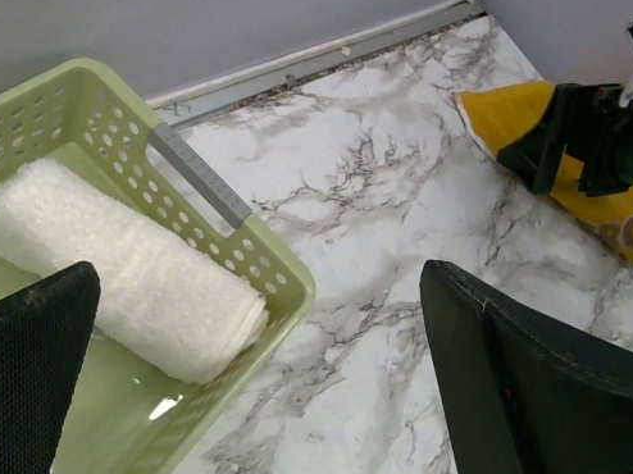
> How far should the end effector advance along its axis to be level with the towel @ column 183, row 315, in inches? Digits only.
2.8
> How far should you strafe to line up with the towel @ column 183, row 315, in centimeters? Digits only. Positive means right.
-4.9
